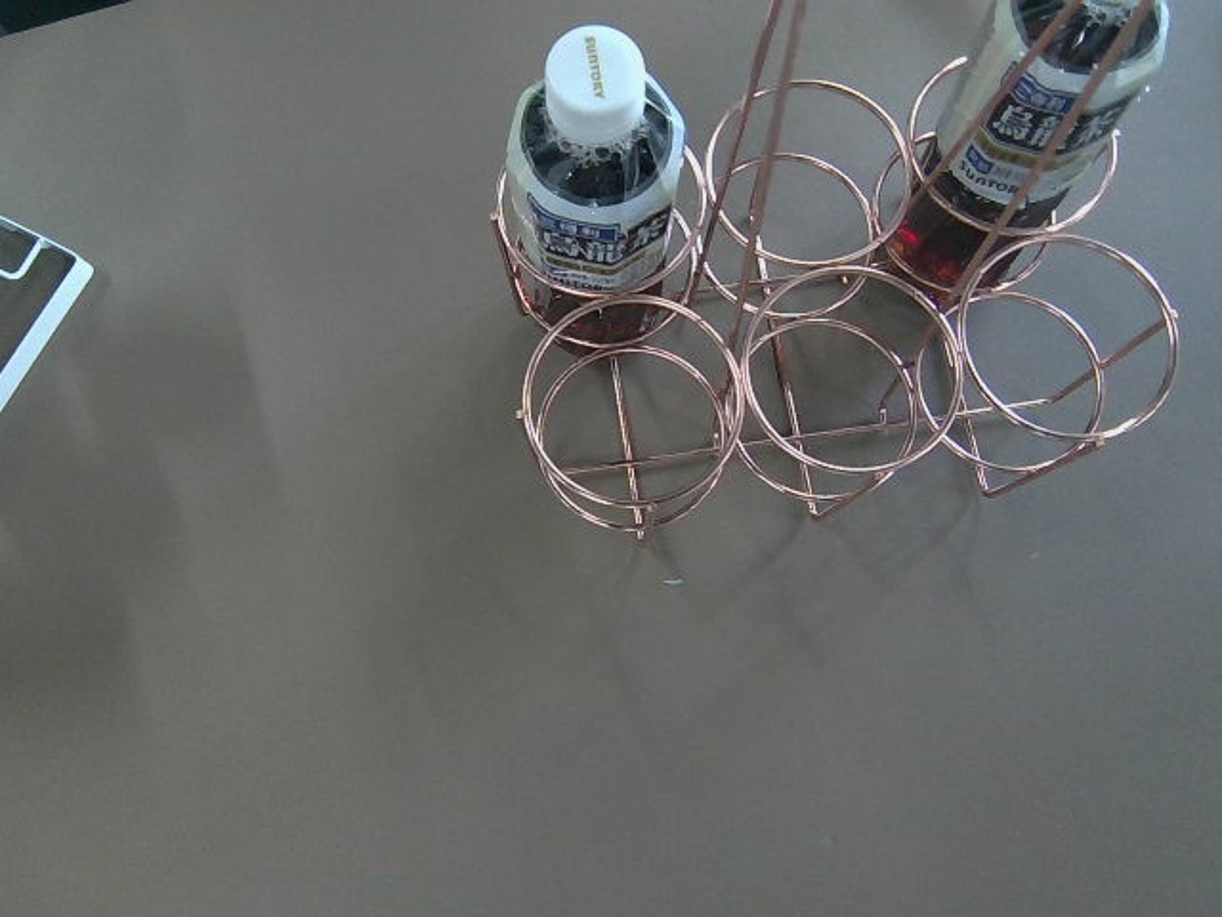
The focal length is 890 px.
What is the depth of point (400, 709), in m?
0.43
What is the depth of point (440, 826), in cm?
41.7
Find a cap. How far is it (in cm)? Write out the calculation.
Position in the image: (596, 65)
Endpoints: (545, 85), (644, 85)
Span in the image = 644 - 545 = 99 px
Real span ≈ 3.0 cm
Depth = focal length · real span / span in the image = 890 · 3.0 / 99 = 27.0 cm
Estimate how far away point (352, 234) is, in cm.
48.5
